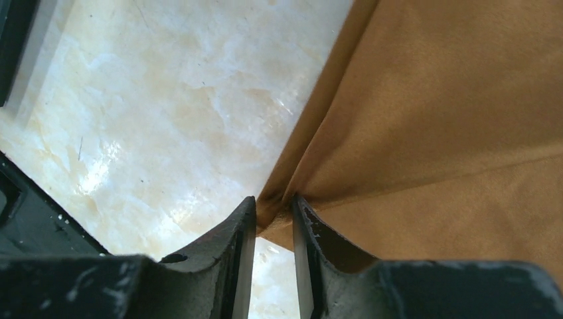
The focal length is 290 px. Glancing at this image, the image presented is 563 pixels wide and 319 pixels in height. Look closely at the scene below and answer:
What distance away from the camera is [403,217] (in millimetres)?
150

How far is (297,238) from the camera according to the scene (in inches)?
4.68

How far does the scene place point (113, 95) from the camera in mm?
172

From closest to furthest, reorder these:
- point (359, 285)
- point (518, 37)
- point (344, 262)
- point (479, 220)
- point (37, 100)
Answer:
1. point (359, 285)
2. point (344, 262)
3. point (518, 37)
4. point (479, 220)
5. point (37, 100)

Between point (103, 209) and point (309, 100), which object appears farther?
point (103, 209)

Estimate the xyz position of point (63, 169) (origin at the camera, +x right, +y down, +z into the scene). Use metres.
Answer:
(-0.157, 0.006, 0.205)

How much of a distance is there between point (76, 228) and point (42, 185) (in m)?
0.041

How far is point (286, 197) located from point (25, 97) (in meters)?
0.187

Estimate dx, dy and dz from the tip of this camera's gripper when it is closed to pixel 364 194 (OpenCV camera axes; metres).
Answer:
(0.047, -0.003, 0.001)

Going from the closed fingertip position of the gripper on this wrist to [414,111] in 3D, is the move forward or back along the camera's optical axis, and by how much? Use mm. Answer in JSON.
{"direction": "back", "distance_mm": 20}

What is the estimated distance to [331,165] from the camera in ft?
0.479

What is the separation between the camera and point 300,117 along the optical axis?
146 millimetres

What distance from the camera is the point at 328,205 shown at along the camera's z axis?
156 mm

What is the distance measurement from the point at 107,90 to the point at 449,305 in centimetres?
19.6

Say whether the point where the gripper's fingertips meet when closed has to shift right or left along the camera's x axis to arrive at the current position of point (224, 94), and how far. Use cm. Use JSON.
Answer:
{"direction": "left", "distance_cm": 2.7}

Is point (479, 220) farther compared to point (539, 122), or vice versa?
point (479, 220)

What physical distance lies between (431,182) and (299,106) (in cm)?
7.5

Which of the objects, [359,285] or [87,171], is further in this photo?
[87,171]

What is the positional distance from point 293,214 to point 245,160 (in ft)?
0.141

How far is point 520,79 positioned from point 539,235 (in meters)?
0.076

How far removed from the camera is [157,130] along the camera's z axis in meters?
0.173

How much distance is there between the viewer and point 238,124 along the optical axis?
15.9 centimetres

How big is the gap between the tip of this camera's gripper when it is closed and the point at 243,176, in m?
0.030

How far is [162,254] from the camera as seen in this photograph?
210 millimetres

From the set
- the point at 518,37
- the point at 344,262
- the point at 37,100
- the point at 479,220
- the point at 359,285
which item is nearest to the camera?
the point at 359,285

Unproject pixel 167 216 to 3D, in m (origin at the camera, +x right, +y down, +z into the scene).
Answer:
(-0.078, 0.038, 0.196)

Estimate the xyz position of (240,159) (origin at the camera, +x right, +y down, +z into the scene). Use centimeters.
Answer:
(-2.4, -0.1, 16.6)
